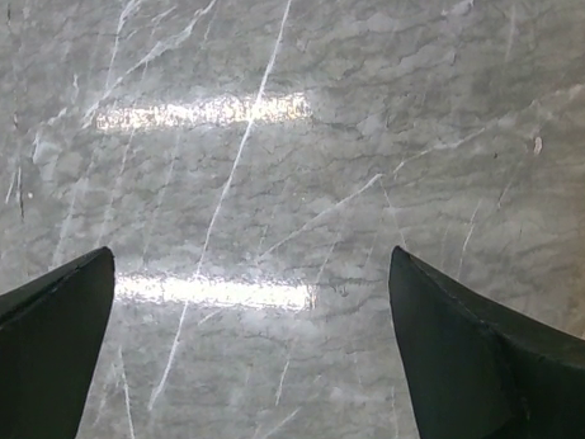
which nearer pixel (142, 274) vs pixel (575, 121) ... pixel (575, 121)
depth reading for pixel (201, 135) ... 31 centimetres
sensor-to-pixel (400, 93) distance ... 28 centimetres
